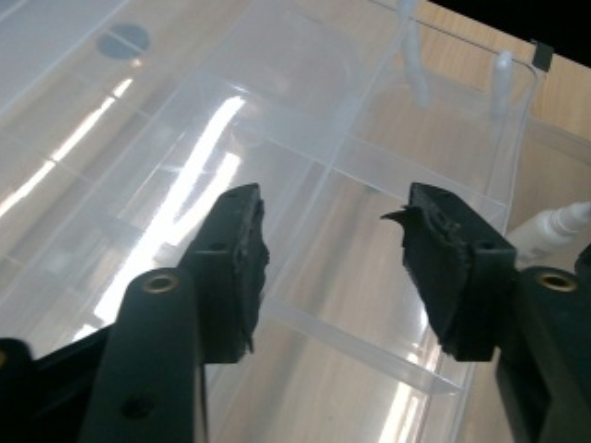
Tell me the distance between the camera and pixel column 87, row 263. Use mm. Number only. Answer: 294
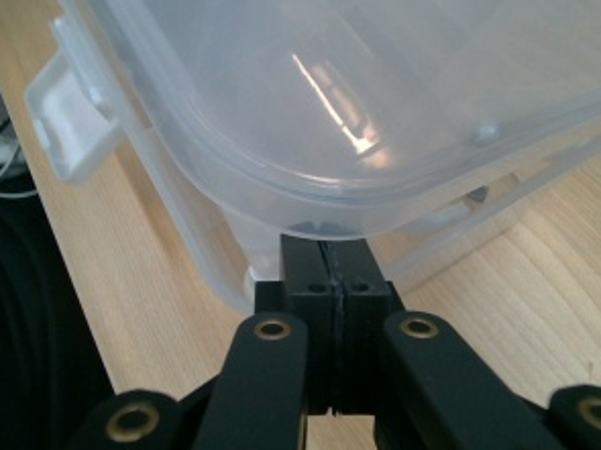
Tell me the distance between the camera and pixel column 492, row 251. Use mm. Number only. Answer: 254
